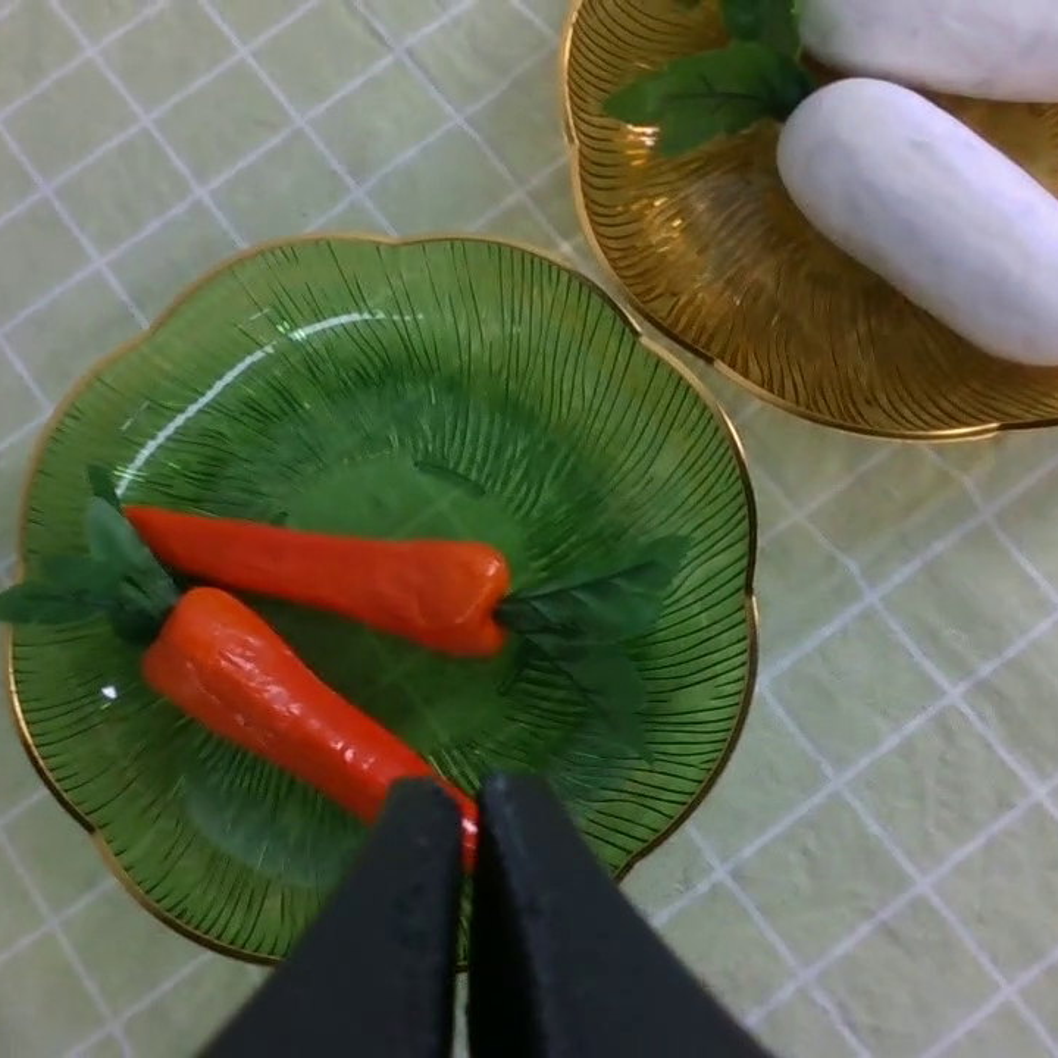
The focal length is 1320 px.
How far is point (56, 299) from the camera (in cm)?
51.1
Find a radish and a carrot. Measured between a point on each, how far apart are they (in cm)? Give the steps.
Radish: at (991, 49), depth ≈ 44.8 cm
Carrot: at (227, 670), depth ≈ 42.7 cm
Offset in the image plane ≈ 32.8 cm
Depth offset = 44.8 - 42.7 = 2.1 cm
Straight-line distance = √(offset in the image plane² + depth offset²) = √(32.8² + 2.1²) = 32.9 cm
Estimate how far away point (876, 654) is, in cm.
44.3
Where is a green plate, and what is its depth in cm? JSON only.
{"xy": [376, 387], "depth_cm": 48.1}
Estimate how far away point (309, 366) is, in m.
0.476
